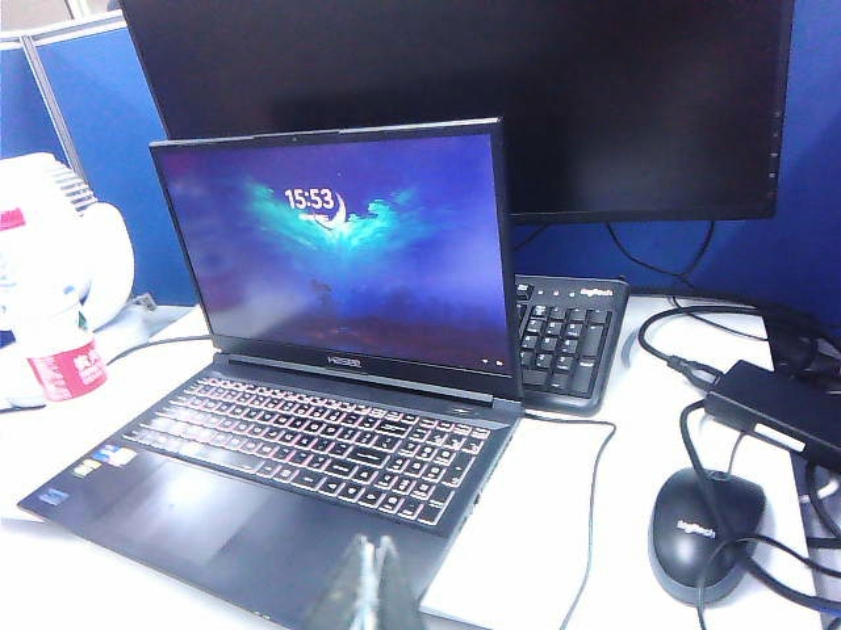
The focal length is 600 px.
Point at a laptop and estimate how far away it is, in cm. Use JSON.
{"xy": [351, 410], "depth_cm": 54.0}
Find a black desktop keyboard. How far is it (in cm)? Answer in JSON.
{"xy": [570, 315], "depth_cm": 56.9}
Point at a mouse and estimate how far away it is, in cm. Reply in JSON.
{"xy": [685, 537], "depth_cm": 35.3}
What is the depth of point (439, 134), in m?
0.429
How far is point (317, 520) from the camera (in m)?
0.427
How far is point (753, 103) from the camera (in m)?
0.452
